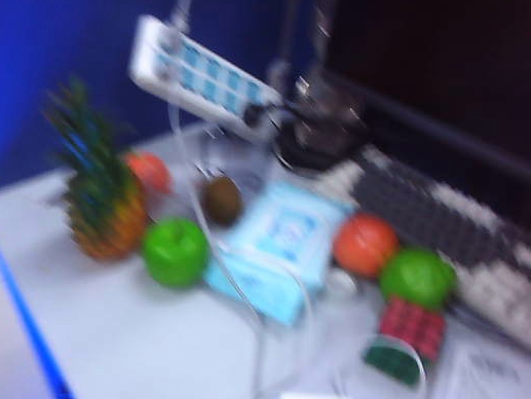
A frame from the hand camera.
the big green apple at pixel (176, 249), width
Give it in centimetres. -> 7.6 centimetres
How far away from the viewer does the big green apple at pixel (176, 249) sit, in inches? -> 21.2 inches
